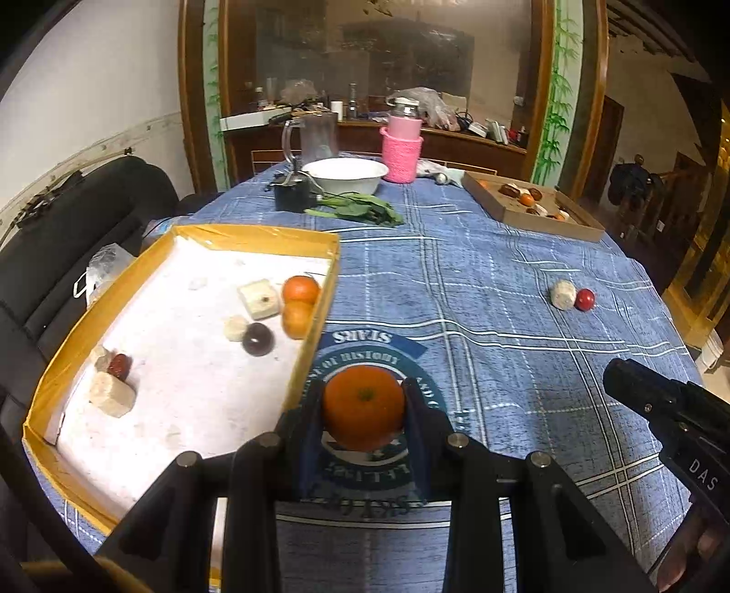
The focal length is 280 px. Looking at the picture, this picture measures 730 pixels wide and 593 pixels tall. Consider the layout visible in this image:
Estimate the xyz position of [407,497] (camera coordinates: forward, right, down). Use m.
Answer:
(0.148, 0.028, 0.116)

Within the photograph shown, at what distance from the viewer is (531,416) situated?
18.7cm

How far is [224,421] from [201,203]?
45.03 inches

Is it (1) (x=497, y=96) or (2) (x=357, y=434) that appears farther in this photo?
(1) (x=497, y=96)

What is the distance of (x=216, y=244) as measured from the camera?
0.312 m

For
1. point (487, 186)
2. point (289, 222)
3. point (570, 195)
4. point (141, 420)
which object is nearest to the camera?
point (141, 420)

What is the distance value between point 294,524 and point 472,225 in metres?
0.445

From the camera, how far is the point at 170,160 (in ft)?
3.479

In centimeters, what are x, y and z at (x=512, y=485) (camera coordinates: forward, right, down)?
(6.3, 4.4, 5.0)

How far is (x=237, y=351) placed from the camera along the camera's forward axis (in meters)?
0.219

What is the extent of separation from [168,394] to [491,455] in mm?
226

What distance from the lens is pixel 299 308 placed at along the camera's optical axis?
22.2 centimetres

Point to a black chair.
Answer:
(69, 237)

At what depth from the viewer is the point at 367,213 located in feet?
1.231

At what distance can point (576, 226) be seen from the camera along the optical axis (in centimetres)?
42.1

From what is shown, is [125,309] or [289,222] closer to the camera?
[125,309]

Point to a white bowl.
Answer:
(346, 175)

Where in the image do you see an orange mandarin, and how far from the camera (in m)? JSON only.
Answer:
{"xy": [364, 407], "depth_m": 0.098}

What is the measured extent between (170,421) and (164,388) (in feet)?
0.107

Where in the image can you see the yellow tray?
(325,299)

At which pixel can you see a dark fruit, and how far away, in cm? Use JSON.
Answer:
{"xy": [258, 339], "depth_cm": 21.2}

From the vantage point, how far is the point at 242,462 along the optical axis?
0.066m
